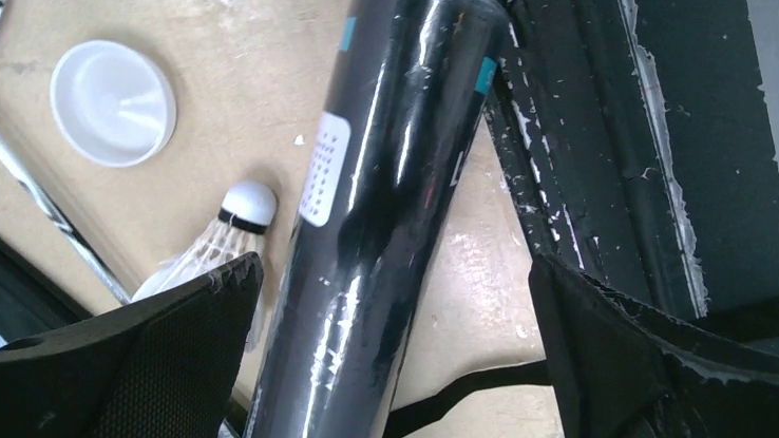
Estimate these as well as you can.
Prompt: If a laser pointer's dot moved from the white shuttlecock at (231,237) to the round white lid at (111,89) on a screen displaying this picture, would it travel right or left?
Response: left

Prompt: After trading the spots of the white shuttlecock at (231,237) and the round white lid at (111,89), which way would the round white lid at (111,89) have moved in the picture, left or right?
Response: right

